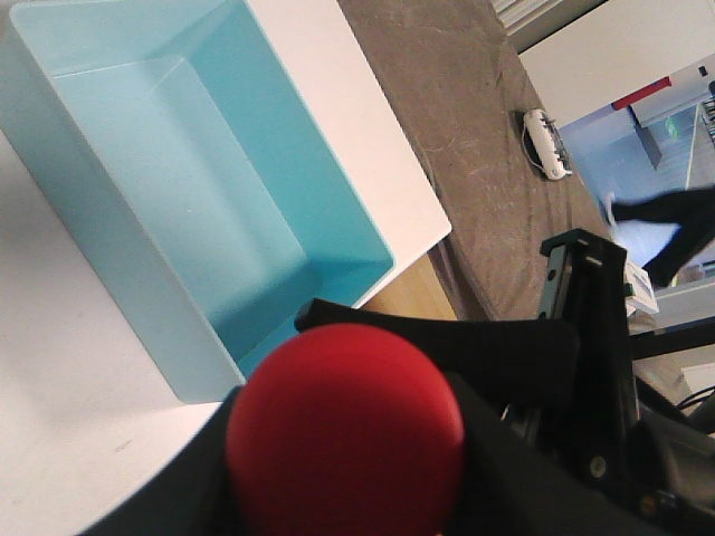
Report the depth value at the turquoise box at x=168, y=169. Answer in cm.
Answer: 53.0
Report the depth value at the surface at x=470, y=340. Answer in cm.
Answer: 19.4
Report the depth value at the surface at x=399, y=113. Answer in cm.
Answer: 96.3
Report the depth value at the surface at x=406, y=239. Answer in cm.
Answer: 82.8
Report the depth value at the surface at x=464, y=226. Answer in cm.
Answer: 102.2
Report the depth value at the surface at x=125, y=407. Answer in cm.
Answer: 43.3
